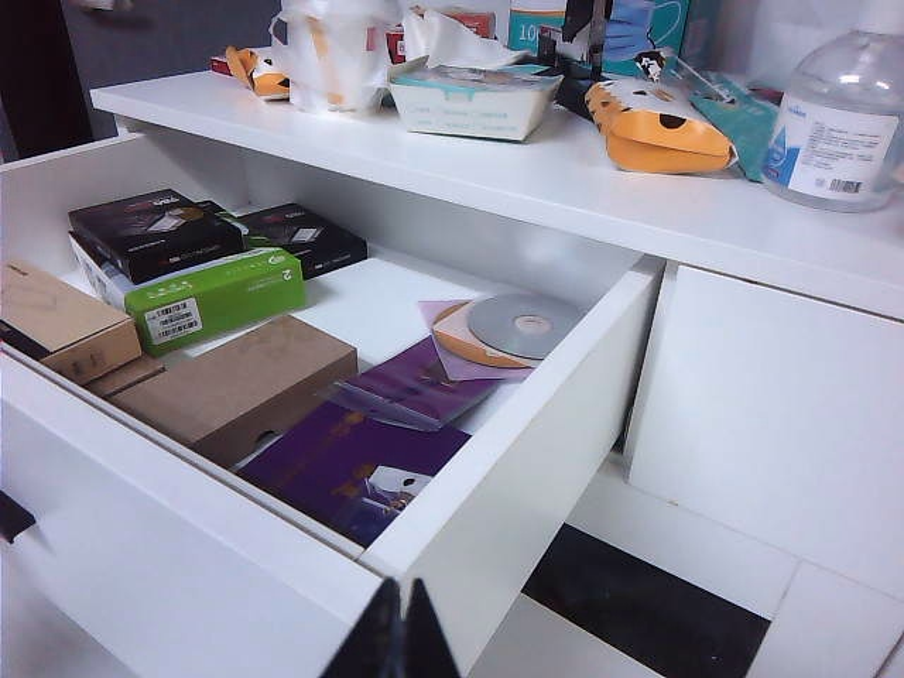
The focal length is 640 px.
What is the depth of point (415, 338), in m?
0.552
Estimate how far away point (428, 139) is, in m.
0.534
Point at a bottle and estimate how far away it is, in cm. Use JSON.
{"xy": [836, 149], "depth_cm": 40.4}
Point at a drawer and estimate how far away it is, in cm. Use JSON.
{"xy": [192, 572], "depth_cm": 24.5}
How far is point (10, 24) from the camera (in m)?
1.307
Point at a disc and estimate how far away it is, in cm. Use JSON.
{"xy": [526, 325], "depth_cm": 56.8}
